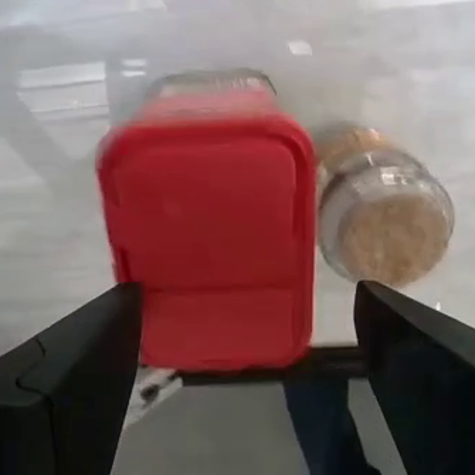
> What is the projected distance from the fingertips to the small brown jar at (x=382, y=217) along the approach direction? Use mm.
22 mm ahead.
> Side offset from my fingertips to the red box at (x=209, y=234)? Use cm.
Roughly 1.1 cm to the left.
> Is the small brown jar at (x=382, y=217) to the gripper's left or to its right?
Right!
